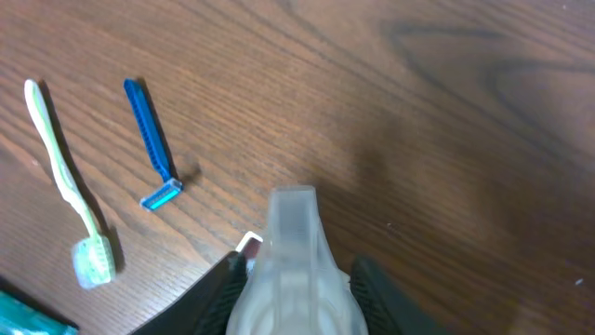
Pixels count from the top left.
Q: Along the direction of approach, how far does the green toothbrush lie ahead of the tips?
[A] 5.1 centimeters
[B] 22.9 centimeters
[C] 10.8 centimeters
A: [C] 10.8 centimeters
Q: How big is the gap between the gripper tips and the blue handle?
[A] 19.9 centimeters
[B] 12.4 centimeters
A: [A] 19.9 centimeters
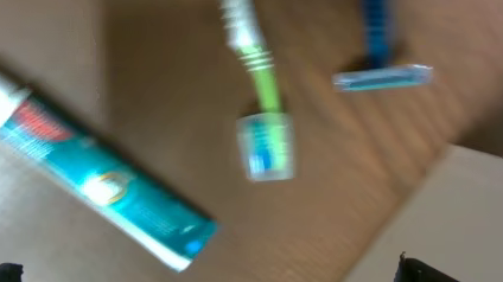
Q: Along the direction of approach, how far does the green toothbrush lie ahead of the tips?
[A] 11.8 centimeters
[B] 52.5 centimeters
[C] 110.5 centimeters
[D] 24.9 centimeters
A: [A] 11.8 centimeters
